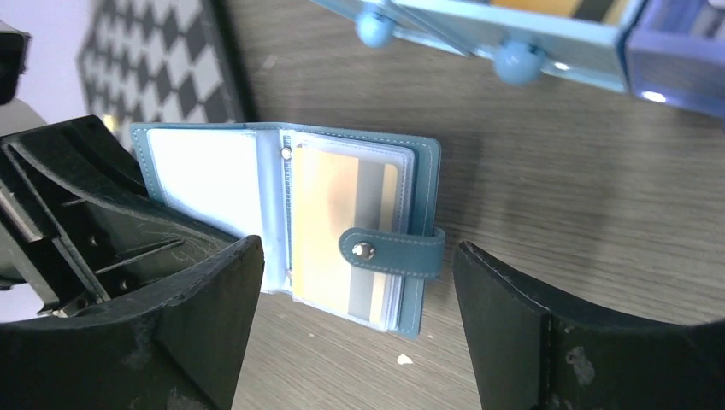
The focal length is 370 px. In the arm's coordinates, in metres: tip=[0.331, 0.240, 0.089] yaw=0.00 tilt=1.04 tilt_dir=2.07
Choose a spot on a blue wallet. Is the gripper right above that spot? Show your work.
Blue wallet: pixel (328, 190)
Spot straight below the gripper: (356, 247)
Gap right in the picture ≈ -0.017 m
Gap up in the picture ≈ 0.023 m
Picture right, in the arm's axes = (cos(yaw), sin(yaw)) = (cos(0.00), sin(0.00)) = (1.000, 0.000)
Picture up, in the arm's axes = (-sin(yaw), cos(yaw)) = (0.000, 1.000)
Move = gap right × picture right + gap up × picture up = -0.017 × (1.000, 0.000) + 0.023 × (0.000, 1.000) = (-0.017, 0.023) m
Goal = tip + move = (0.331, 0.240) + (-0.017, 0.023) = (0.314, 0.263) m
Length of the move = √((-0.017)² + 0.023²) = 0.029 m
Lined up (within 0.02 m)? 0.029 ≥ 0.02, so no
